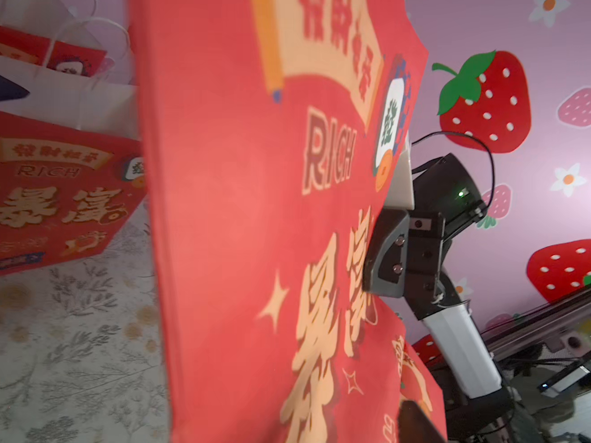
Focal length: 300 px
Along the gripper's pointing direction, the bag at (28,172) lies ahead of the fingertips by twenty-five centimetres.
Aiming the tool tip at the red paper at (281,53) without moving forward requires one centimetre left and nine centimetres up.
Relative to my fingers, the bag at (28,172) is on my left.
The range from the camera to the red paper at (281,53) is five centimetres.
